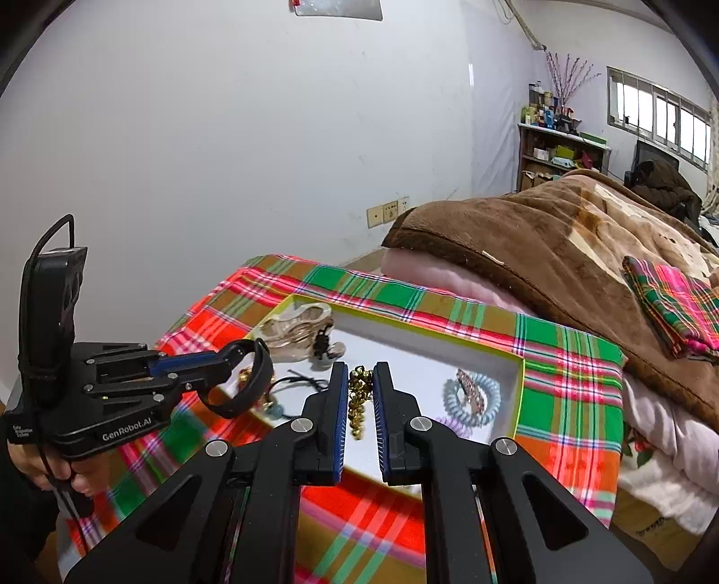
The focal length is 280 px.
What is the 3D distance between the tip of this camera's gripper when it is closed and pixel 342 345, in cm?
16.1

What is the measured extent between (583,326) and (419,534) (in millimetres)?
353

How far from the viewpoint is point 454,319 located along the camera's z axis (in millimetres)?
316

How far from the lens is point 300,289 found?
15.64 inches

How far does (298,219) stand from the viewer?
0.982 meters

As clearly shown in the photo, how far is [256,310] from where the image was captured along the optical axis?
375 millimetres

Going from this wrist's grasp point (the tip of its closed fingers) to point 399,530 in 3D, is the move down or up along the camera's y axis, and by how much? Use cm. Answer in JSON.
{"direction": "down", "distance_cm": 13.4}

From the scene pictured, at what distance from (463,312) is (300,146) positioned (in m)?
0.820

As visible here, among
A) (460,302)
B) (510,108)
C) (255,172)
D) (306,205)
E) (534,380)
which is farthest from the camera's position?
(510,108)

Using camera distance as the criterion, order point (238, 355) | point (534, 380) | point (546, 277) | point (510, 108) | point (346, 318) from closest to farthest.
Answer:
point (238, 355), point (534, 380), point (346, 318), point (546, 277), point (510, 108)

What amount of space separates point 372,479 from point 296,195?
94.6 centimetres

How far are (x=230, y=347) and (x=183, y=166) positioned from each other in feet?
2.475

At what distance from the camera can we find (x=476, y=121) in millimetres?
1255

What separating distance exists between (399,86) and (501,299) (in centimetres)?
106.0

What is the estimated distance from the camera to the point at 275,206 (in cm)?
90.3

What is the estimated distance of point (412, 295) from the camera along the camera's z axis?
0.359 m

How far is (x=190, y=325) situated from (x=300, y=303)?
18.5 cm

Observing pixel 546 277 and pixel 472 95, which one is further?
pixel 472 95

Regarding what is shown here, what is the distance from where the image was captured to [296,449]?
6.6cm

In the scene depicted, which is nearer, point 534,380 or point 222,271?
point 534,380

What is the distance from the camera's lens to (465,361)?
25.8cm

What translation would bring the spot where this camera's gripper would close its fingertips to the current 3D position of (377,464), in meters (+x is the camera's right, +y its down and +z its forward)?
(0.015, 0.097, 0.069)

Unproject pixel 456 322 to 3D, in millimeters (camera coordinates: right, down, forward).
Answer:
(117, 25, 313)

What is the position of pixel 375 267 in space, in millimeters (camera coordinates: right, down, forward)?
(87, -165, 1321)

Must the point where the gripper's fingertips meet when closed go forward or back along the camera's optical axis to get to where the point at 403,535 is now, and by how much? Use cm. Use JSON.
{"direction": "forward", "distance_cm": 1.9}

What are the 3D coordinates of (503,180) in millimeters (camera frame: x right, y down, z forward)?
(1061, -878, 1672)

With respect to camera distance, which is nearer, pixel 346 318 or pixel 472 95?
pixel 346 318
